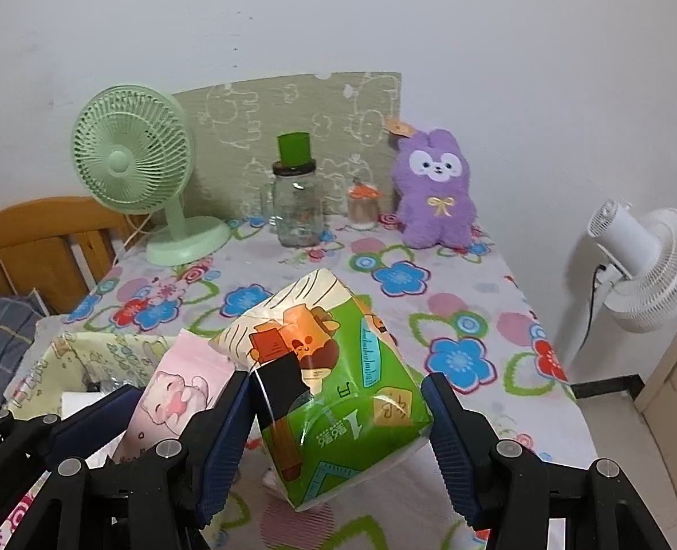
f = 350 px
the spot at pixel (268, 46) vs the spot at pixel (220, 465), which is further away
spot at pixel (268, 46)

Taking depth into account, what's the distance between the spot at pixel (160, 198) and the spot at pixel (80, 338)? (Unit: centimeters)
28.3

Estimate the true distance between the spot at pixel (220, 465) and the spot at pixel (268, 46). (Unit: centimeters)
65.3

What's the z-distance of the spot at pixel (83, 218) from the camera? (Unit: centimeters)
67.8

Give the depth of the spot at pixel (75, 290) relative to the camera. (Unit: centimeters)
80.3

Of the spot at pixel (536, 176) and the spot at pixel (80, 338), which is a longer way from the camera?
spot at pixel (536, 176)

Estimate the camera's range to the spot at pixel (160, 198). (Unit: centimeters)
49.0

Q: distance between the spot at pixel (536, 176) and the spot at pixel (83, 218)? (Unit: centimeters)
102.5

